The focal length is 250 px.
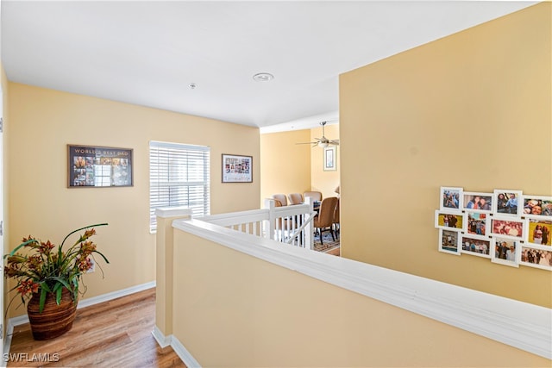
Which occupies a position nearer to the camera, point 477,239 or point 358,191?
point 477,239

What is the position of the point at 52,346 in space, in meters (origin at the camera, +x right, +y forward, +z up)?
(-1.84, 2.07, -1.33)

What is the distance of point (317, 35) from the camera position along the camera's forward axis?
1614mm

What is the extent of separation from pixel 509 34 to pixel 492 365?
170cm

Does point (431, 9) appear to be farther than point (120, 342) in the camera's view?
No

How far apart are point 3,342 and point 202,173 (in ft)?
8.16

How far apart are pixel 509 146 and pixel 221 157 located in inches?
131

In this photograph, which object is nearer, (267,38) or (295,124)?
(267,38)

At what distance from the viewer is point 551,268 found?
1.29 m

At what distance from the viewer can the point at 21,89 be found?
93.5 inches

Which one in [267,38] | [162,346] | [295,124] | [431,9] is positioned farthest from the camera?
[295,124]

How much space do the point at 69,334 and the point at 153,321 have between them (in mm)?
674

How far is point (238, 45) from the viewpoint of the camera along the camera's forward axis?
67.6 inches

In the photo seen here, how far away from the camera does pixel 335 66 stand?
6.75 feet

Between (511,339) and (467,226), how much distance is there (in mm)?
1183

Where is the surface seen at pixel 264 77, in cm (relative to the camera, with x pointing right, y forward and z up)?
(-11, 228, 96)

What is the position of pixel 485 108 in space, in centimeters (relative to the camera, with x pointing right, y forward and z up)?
(124, 149, 45)

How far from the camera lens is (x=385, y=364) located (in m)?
0.81

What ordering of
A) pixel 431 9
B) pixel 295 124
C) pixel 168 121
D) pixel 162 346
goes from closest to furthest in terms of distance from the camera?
pixel 431 9, pixel 162 346, pixel 168 121, pixel 295 124

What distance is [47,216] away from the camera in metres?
2.51

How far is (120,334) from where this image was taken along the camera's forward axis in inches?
87.3

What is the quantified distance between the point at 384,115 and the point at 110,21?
1915 mm

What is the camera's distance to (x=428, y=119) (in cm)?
174
